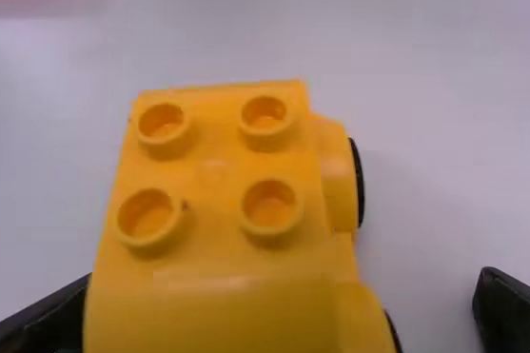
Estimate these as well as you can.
Distance from the end of the fingers to the studded yellow block at <225, 274>, please. (Unit: mm) Roughly is fine.
Answer:
41
